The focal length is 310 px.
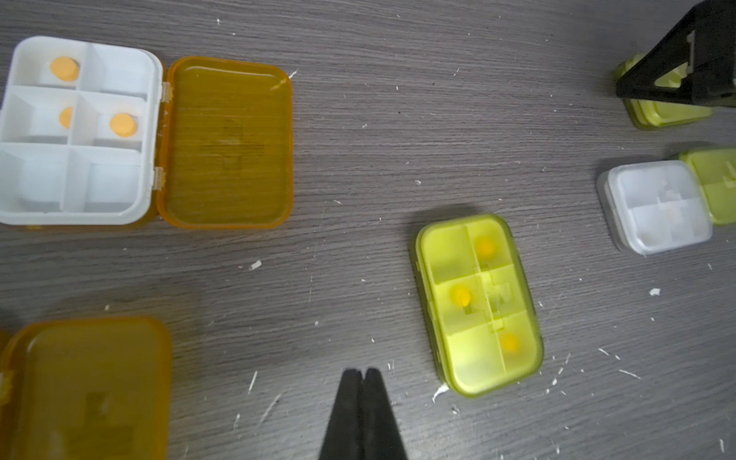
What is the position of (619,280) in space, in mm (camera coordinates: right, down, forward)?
(204, 38, 260)

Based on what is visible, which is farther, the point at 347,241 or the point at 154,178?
the point at 347,241

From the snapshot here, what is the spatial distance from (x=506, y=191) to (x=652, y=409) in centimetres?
18.5

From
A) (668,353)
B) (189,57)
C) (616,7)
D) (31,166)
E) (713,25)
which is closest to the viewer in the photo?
(31,166)

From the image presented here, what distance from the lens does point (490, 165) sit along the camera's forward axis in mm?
243

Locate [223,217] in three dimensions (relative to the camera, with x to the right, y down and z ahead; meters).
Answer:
(-0.083, -0.007, 0.171)

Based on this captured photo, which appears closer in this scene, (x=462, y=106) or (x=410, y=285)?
(x=410, y=285)

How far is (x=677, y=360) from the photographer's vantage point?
262 millimetres

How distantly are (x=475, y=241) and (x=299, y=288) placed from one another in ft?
0.383

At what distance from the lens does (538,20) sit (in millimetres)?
300

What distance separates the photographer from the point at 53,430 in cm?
12.9

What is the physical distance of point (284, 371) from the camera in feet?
0.550

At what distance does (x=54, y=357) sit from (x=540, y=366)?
0.846 feet

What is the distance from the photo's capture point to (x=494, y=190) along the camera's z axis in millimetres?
239

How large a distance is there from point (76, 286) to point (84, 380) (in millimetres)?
42

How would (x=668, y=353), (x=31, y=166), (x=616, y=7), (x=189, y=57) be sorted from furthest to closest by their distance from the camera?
(x=616, y=7) → (x=668, y=353) → (x=189, y=57) → (x=31, y=166)

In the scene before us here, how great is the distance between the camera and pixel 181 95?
0.573 feet

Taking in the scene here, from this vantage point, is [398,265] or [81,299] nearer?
[81,299]

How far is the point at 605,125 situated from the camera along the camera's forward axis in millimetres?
296

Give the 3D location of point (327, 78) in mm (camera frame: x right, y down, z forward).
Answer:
(-29, -102, 213)

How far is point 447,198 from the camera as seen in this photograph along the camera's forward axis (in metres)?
0.225

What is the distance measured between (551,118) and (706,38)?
0.096 metres

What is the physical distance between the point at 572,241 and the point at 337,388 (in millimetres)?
211
